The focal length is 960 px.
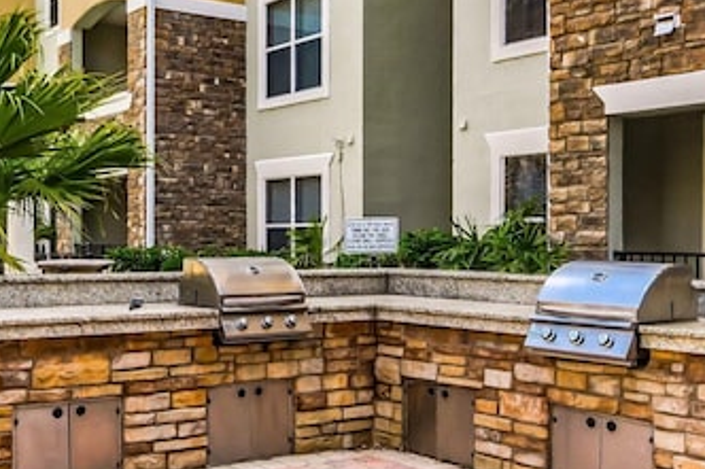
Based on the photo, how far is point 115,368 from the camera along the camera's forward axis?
5.69m

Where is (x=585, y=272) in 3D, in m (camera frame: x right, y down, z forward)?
(1.32, 0.22, 5.64)

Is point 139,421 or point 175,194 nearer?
point 139,421

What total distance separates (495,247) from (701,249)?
2533 mm

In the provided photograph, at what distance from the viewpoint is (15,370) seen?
5324 millimetres

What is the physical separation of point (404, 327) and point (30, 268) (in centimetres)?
282

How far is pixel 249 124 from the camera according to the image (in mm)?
15093

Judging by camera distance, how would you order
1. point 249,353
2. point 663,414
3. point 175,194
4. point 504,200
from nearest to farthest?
point 663,414, point 249,353, point 504,200, point 175,194

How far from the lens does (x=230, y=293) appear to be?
5969 millimetres

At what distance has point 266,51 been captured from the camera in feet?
49.0

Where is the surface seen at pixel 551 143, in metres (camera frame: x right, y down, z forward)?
(2.04, -0.95, 10.17)

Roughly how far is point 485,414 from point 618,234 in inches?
156

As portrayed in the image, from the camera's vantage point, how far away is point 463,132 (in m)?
12.1

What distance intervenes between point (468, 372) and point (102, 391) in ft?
7.68

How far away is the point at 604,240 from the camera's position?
9437 millimetres

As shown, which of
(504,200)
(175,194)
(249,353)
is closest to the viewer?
(249,353)

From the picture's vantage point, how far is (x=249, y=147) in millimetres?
15068

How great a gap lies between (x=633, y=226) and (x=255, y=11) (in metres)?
7.00

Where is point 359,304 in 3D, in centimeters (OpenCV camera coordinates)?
(5, 49, 679)

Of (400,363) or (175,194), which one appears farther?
(175,194)

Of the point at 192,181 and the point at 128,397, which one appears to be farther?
the point at 192,181

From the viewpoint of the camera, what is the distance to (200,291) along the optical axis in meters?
6.16

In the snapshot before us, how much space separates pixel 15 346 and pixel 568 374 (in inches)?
126
